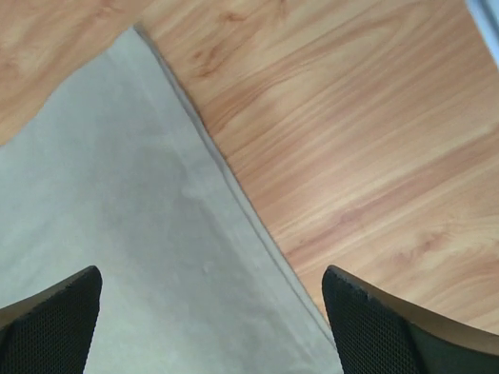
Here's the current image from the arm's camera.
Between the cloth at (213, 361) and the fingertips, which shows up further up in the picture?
the fingertips

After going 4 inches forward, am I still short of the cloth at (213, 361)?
no

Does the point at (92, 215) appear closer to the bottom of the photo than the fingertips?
no

